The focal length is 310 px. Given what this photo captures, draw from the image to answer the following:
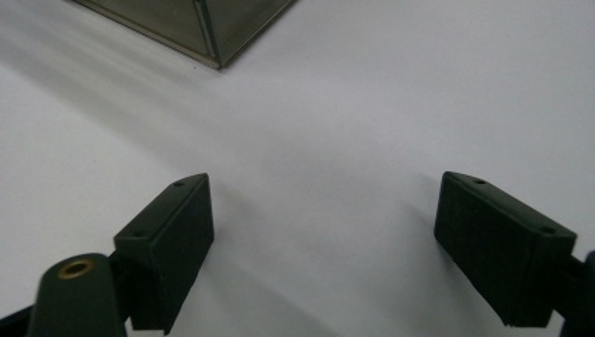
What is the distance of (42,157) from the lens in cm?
11.9

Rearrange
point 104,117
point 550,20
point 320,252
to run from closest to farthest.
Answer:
point 320,252 → point 104,117 → point 550,20

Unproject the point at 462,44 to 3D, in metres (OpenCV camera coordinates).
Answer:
(0.082, -0.061, 0.150)

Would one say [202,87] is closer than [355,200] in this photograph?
No

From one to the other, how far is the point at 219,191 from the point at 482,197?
0.272 feet

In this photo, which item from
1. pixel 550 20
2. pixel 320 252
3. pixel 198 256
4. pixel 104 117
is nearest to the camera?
pixel 198 256

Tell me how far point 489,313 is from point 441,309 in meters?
0.01

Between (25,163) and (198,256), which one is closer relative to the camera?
(198,256)

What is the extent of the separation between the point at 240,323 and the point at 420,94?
0.12 metres

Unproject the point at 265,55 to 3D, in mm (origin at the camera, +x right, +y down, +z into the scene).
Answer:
(-15, -54, 145)

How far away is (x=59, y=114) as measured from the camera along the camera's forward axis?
12.9 centimetres

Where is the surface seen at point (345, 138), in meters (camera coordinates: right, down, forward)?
(0.020, -0.012, 0.123)

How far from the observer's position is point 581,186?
0.11 metres

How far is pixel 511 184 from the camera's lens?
11.4 centimetres

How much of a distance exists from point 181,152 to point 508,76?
0.15 meters

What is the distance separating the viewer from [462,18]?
0.522 ft

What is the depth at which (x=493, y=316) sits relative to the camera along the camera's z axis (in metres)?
0.08

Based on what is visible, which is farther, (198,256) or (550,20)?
(550,20)

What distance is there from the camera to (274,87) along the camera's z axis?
0.14 meters

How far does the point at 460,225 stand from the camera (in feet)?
0.26

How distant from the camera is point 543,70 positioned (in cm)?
14.1
